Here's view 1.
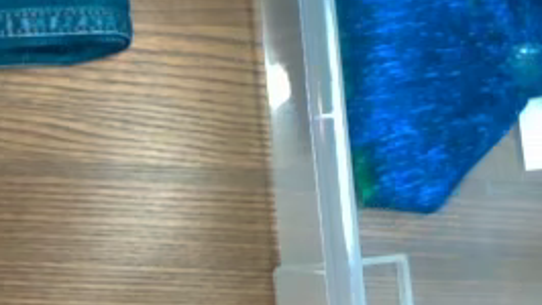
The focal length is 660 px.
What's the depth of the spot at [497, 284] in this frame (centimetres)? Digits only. 38
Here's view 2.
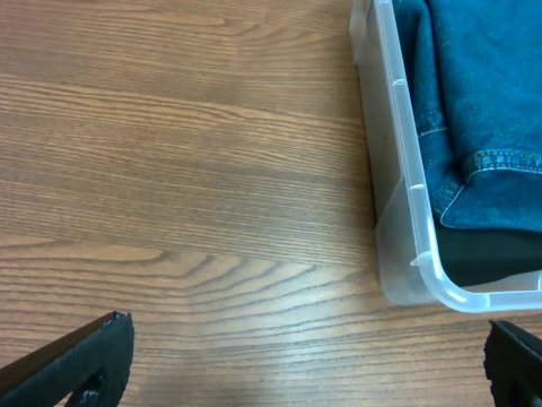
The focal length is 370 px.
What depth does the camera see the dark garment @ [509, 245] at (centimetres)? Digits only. 25
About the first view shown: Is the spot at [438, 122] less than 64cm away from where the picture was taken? yes
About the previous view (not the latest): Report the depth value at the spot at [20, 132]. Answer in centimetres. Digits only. 31
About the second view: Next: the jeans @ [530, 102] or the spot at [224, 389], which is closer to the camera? jeans @ [530, 102]
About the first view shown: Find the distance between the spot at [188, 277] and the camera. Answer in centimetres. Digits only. 33
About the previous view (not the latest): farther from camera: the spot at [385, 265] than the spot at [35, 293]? yes
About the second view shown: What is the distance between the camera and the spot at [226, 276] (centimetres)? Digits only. 33
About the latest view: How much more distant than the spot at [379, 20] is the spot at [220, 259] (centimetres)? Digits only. 6
